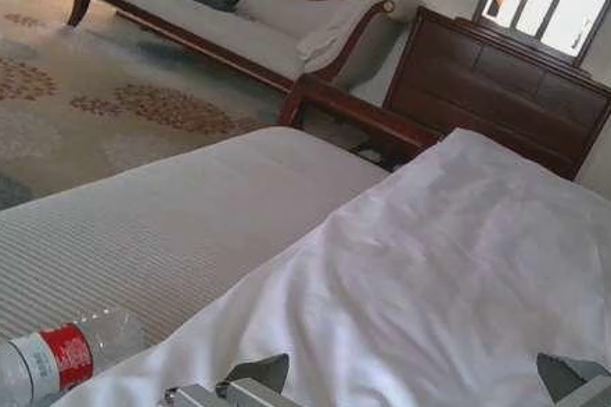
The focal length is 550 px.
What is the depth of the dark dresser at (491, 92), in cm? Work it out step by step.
True size ≈ 113.7 cm
Opposite edges: (402, 56), (596, 136)
Size in pixels = √((596 - 402)² + (136 - 56)²) = 210 px
Depth = focal length · true size / size in pixels = 550 · 113.7 / 210 = 297.8 cm
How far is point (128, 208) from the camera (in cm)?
90.8
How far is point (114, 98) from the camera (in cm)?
248.4
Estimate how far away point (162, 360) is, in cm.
41.7
